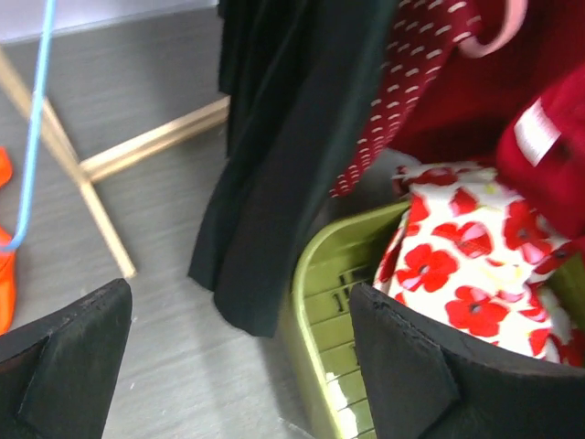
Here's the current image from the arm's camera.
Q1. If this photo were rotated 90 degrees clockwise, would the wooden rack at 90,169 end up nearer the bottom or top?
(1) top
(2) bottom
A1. (1) top

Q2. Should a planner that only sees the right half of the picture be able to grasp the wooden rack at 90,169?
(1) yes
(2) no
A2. (2) no

